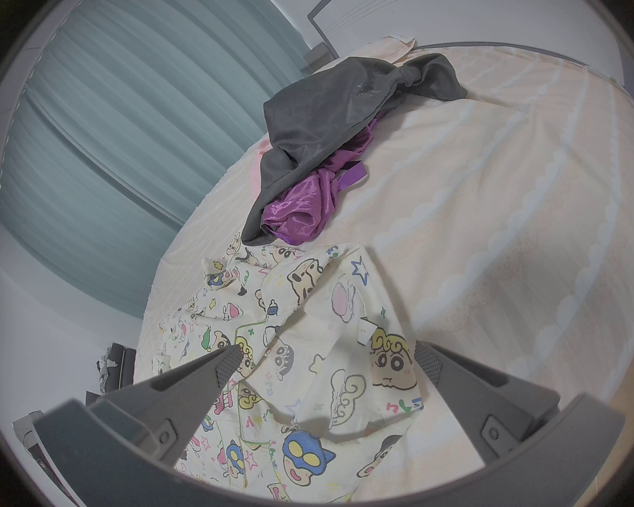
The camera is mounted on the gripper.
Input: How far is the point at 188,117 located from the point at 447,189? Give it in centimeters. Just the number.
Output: 156.9
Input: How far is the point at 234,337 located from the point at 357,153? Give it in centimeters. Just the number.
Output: 30.1
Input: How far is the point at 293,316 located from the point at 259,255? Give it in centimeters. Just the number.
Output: 12.7
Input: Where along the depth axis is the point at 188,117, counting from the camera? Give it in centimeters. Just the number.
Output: 94.4
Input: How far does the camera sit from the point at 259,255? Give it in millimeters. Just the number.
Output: 279
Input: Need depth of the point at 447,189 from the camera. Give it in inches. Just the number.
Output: 6.1
